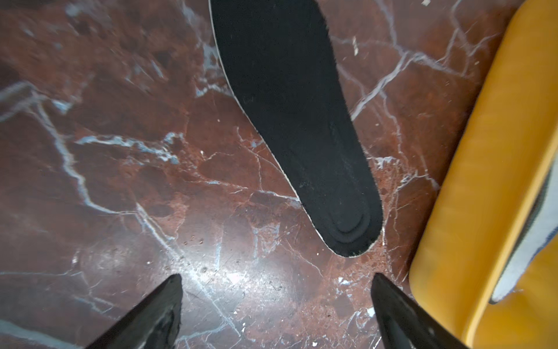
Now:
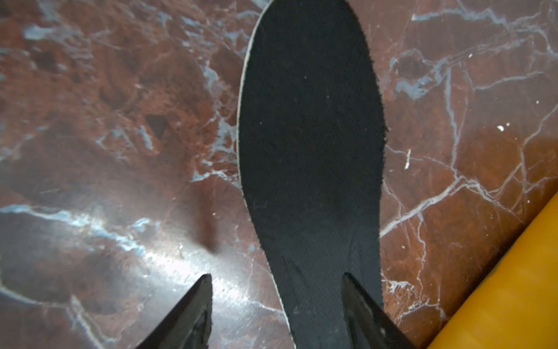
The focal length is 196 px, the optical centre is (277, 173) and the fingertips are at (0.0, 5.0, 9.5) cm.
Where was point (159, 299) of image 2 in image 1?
[198, 198]
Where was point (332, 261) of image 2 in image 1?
[318, 139]
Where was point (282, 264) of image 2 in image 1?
[279, 148]
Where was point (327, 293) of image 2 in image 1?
[323, 171]
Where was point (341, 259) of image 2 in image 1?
[325, 137]
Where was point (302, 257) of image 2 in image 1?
[293, 141]
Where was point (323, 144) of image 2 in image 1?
[282, 45]
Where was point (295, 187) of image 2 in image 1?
[270, 82]
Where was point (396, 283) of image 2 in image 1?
[381, 159]
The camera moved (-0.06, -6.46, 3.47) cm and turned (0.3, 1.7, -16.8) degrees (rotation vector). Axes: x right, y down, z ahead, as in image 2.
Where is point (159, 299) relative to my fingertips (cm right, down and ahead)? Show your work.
In image 1: (198, 198)
Lens distortion: small
Corrected for the turn = (198, 198) rotated by (-0.3, -1.7, 16.8) degrees = (187, 174)
Disparity in y = 174 - 299 = -125 px
Pixels from centre = 174 - 173 = 1 px
Depth = (focal length * move down - pixels from centre * move ahead) / disparity = (196 * (-6.46) - 1 * 3.47) / (-125) = (-1266.16 - 3.47) / (-125) = -1269.63 / (-125) = 10.2 cm
Right of the camera: about -6.2 cm
Down from the camera: about 6.2 cm
Offset = (right, down, depth) - fingertips = (-6.2, 6.2, 10.2) - (0.0, 5.0, 9.5) = (-6.2, 1.2, 0.7) cm
If I closed now, would that point be between the fingertips? no
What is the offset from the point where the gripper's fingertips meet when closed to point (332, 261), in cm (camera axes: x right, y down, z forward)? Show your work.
In image 1: (318, 139)
Lens distortion: small, but non-square pixels can throw off triangulation
Depth: about 11.8 cm
Right of the camera: about 3.3 cm
Down from the camera: about 4.9 cm
Offset = (right, down, depth) - fingertips = (3.3, 4.9, 11.8) - (0.0, 5.0, 9.5) = (3.3, -0.1, 2.3) cm
If I closed now, would that point be between the fingertips? no
